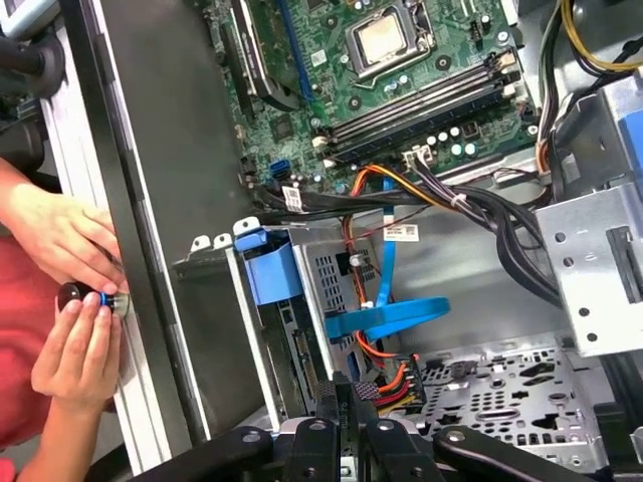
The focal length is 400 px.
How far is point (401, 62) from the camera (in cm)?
31.6
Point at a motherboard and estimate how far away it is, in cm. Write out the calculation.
Position in the image: (340, 85)
Opposite edges: (227, 96), (528, 96)
Span in pixels = 528 - 227 = 301 px
Real span ≈ 26.5 cm
Distance from the camera = focal length · real span / span in pixels = 400 · 26.5 / 301 = 35.2 cm
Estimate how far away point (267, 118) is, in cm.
37.2
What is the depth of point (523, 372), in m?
0.265
